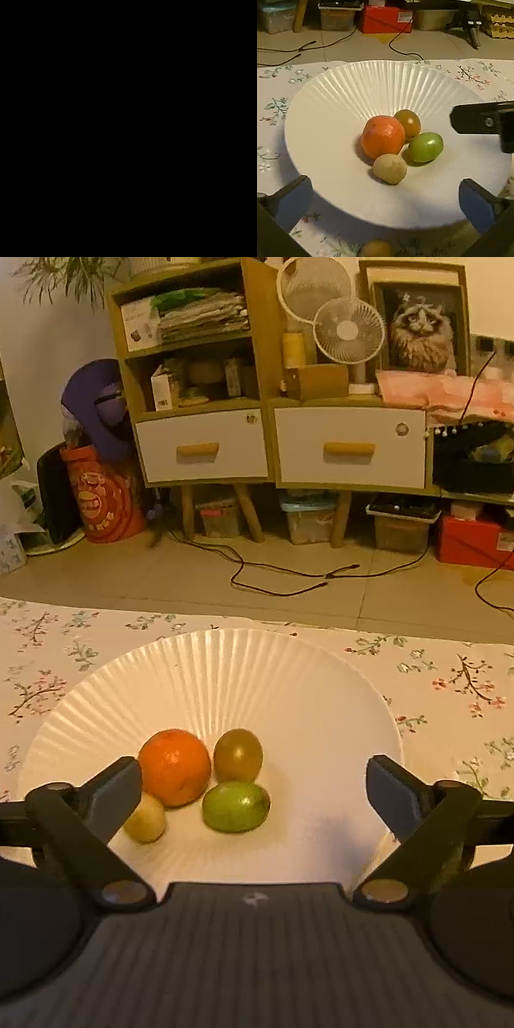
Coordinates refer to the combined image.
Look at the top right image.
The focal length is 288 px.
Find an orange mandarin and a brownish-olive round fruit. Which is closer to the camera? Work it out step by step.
Orange mandarin: pixel (382, 136), depth ≈ 24.8 cm
Brownish-olive round fruit: pixel (407, 122), depth ≈ 28.0 cm
Comparison: 24.8 < 28.0
Closer to the camera: orange mandarin
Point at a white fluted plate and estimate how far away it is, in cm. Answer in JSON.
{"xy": [332, 99], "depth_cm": 29.0}
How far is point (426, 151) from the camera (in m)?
0.265
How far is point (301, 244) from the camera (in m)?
0.202
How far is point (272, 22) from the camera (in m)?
1.082
